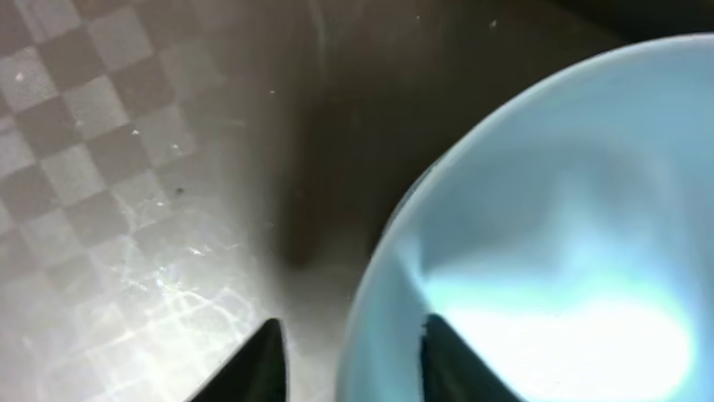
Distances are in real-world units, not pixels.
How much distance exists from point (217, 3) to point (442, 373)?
0.318 ft

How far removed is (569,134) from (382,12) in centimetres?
5.5

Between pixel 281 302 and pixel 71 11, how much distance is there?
0.296 feet

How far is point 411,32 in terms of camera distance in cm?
11.1

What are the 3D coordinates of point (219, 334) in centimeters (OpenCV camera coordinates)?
(-3.8, 3.7, 11.9)

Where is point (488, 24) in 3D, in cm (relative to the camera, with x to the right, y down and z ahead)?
(3.4, -4.6, 11.3)

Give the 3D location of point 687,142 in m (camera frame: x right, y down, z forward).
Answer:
(0.081, -0.014, 0.108)

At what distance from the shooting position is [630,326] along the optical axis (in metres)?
0.12

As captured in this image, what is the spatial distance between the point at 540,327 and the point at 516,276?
1.6 cm

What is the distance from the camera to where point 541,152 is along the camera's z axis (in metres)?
0.11

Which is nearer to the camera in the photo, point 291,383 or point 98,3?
point 98,3

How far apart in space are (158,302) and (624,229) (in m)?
0.12

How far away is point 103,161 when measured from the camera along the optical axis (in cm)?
10.9

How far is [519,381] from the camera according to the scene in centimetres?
11.9

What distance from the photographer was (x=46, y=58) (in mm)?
103

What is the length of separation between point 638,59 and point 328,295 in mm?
98

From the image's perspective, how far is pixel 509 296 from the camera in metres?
0.11

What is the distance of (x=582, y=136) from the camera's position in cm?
10.7

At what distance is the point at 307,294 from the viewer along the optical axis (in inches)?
4.71
